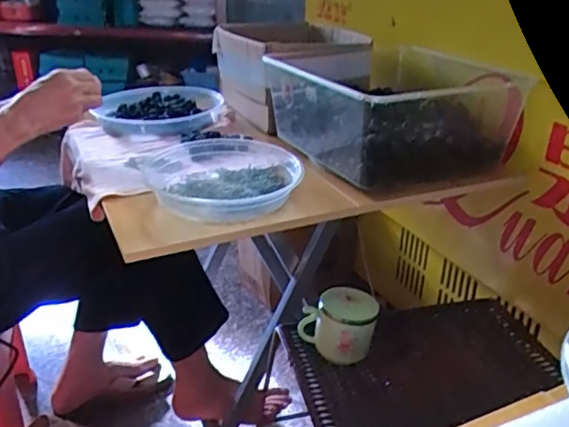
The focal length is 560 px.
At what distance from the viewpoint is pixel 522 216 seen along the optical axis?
92.0 cm

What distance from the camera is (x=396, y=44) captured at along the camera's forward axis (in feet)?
3.953

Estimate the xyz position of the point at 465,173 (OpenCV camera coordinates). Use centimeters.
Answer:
(29.0, -6.4, 90.0)

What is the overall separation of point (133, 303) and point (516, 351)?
0.660 m

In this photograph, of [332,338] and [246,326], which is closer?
[332,338]

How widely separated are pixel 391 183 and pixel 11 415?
84.9cm

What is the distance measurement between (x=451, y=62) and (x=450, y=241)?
41.5 centimetres

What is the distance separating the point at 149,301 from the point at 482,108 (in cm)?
68.1

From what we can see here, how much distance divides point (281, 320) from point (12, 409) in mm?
558

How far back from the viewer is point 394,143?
30.68 inches

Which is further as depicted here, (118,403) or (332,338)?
(118,403)

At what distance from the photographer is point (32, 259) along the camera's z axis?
2.846 feet

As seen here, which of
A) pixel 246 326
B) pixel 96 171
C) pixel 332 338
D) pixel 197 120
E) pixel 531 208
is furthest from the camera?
pixel 246 326

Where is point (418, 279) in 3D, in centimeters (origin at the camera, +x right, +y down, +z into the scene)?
(32.9, 16.3, 137.6)

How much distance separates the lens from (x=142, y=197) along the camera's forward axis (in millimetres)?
830

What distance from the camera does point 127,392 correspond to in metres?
1.252

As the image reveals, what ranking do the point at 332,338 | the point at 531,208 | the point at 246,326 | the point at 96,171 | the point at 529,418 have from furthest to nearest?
the point at 246,326 > the point at 96,171 > the point at 531,208 > the point at 332,338 > the point at 529,418

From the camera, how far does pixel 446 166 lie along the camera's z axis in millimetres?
869

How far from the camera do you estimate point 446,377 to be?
2.824 ft

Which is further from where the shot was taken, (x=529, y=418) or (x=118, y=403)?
(x=118, y=403)

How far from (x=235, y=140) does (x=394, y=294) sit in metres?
0.682

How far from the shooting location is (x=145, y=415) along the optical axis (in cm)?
118.8

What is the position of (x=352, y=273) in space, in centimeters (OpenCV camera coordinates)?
(19.0, 16.8, 156.6)
